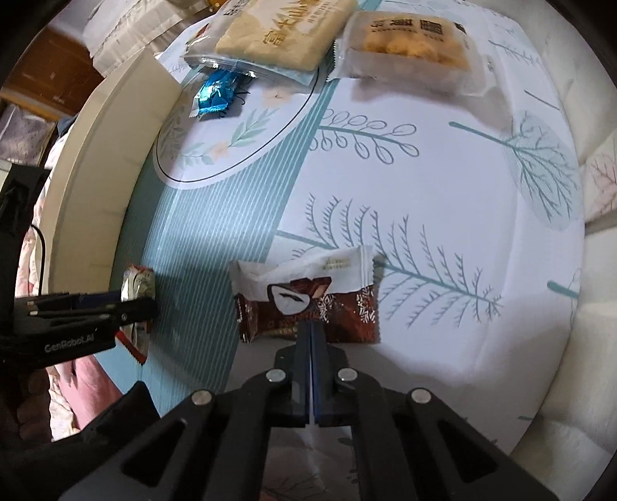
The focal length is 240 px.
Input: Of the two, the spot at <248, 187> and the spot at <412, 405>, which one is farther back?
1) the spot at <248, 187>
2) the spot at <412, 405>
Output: 1
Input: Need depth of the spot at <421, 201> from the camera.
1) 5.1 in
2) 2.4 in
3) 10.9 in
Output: 1
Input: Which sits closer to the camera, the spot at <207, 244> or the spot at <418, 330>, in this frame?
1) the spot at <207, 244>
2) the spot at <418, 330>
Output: 2
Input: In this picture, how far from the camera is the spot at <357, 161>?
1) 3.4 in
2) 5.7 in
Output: 2
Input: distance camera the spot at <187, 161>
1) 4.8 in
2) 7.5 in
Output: 2
